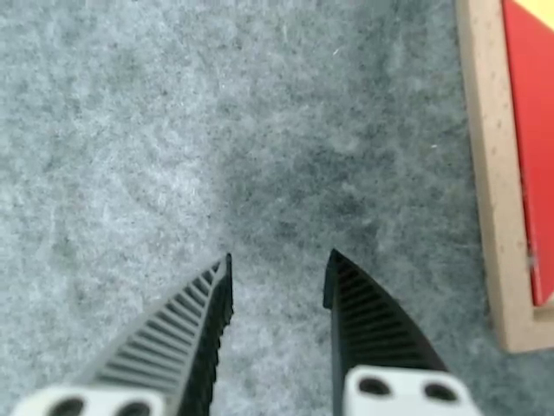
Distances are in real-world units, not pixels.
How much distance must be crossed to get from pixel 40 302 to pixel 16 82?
0.261ft

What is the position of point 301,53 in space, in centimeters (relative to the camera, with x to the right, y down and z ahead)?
(0.8, -5.1, 13.0)

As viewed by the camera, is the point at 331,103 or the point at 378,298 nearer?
the point at 378,298

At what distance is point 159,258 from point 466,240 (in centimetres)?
10.6

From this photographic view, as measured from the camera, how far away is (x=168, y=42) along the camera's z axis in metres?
0.133

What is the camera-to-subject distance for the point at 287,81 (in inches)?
5.16

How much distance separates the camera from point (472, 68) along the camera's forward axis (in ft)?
0.404

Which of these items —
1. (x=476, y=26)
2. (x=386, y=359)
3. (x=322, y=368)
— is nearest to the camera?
(x=386, y=359)

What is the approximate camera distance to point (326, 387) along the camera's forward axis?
0.462 feet

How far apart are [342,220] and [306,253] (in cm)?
1.7

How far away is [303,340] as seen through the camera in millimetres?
140

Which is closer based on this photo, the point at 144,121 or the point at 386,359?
the point at 386,359

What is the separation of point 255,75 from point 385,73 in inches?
1.69

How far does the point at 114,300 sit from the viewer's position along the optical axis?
0.469 feet

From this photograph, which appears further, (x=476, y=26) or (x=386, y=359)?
(x=476, y=26)

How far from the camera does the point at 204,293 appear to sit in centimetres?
10.6

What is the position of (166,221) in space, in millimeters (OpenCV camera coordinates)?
(-39, 5, 139)

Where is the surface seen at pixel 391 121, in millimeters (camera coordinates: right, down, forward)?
(38, -29, 130)

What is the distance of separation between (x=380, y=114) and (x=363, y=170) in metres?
0.019

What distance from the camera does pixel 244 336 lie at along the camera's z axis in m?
0.141

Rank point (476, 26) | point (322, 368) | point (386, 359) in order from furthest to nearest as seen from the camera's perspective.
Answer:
point (322, 368) → point (476, 26) → point (386, 359)

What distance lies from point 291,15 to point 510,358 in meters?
0.137

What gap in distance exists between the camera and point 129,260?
14.1cm
